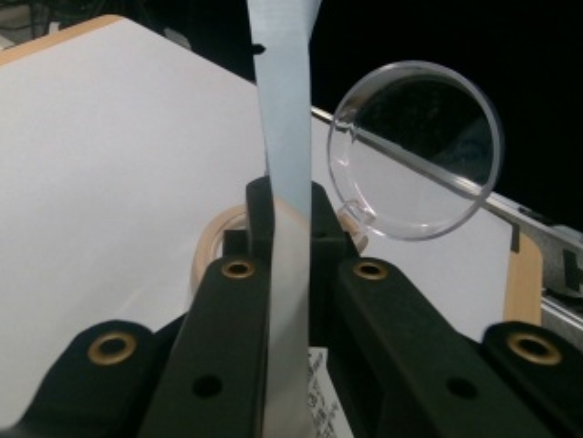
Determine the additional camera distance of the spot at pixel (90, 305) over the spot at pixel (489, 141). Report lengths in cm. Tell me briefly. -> The spot at pixel (90, 305) is farther by 7.2 centimeters.
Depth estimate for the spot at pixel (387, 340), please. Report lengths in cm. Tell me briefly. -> About 6.1 centimeters.
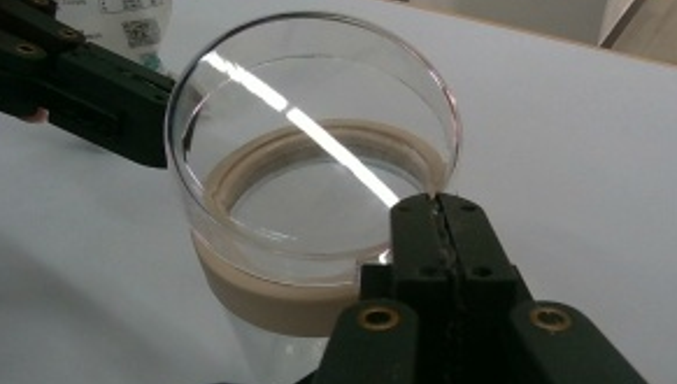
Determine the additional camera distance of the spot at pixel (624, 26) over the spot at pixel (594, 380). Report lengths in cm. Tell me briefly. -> The spot at pixel (624, 26) is farther by 180.0 centimeters.
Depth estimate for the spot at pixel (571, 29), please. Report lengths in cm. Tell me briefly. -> About 162.9 centimeters.
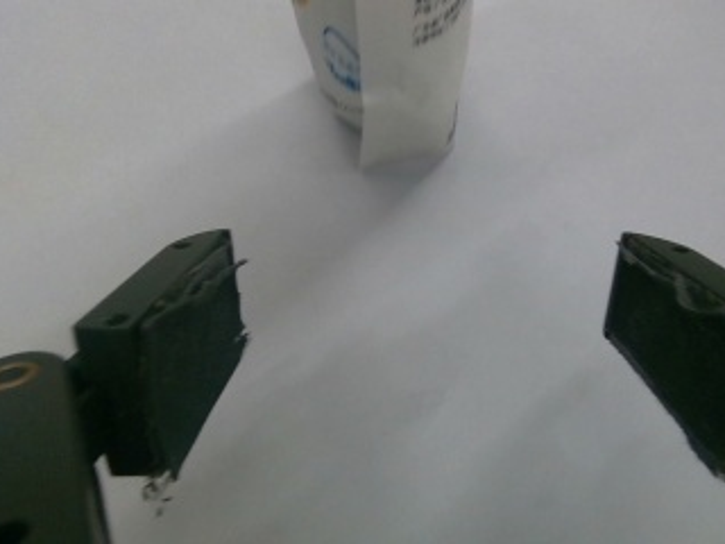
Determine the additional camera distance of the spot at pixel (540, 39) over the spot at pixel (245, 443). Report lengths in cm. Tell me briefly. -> The spot at pixel (540, 39) is farther by 7.3 centimeters.
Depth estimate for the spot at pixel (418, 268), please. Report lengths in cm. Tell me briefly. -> About 14.5 centimeters.
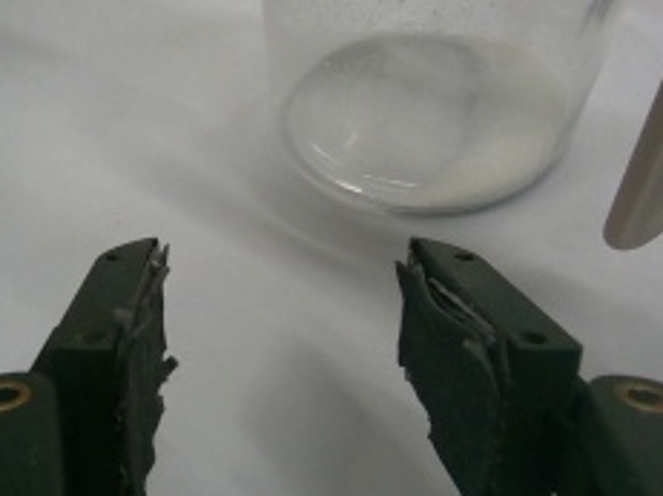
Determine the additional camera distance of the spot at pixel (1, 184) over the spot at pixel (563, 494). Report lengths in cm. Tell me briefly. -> The spot at pixel (1, 184) is farther by 9.5 centimeters.
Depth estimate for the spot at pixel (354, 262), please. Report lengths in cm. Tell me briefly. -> About 15.2 centimeters.
